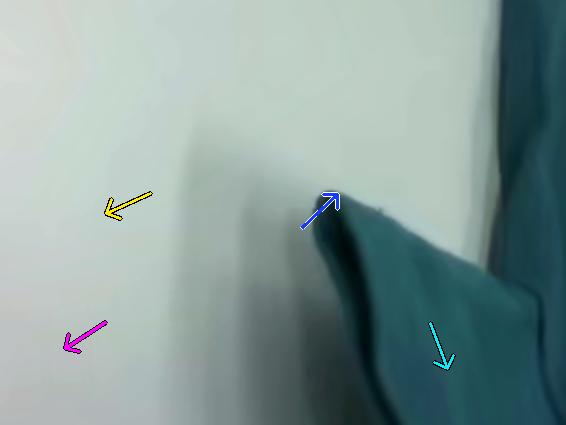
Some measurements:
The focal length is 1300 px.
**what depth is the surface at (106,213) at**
8.2 inches.

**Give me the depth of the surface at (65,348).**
7.5 inches.

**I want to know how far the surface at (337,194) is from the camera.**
10.0 inches.

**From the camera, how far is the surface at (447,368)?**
10.2 inches.

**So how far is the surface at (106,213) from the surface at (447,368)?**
3.4 inches.

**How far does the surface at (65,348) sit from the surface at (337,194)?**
3.2 inches.

